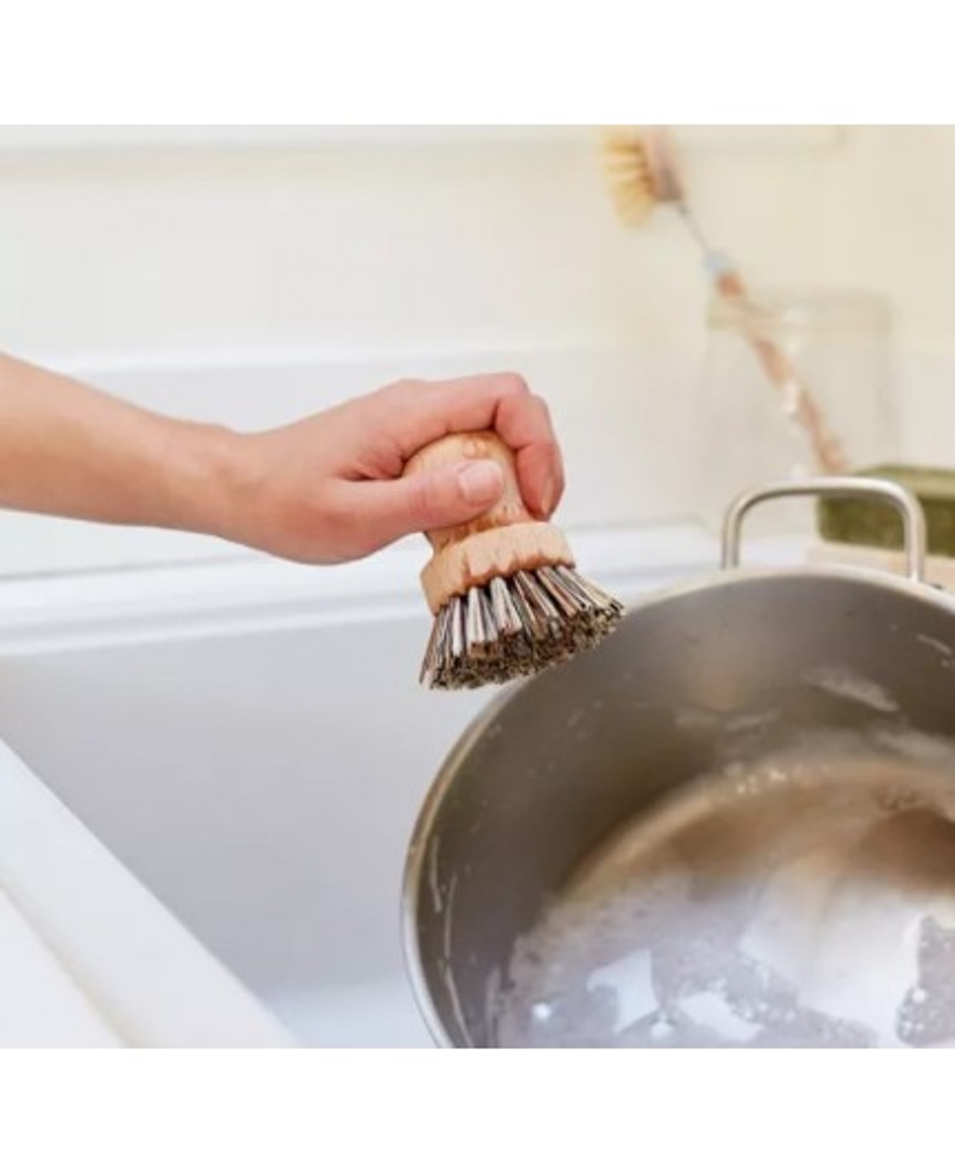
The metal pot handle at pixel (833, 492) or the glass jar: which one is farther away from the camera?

the glass jar

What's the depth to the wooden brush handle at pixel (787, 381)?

1.35 m

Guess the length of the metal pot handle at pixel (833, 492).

0.09 m

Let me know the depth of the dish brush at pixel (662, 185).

1.33 m

